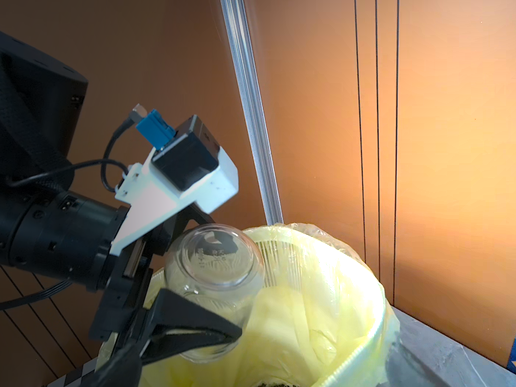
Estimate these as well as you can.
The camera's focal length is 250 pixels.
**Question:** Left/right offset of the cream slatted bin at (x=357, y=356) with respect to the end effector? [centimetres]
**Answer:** 7.1 cm right

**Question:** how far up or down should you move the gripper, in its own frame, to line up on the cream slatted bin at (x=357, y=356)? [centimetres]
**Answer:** 8.5 cm down

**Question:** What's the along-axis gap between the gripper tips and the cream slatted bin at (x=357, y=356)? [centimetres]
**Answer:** 6.1 cm

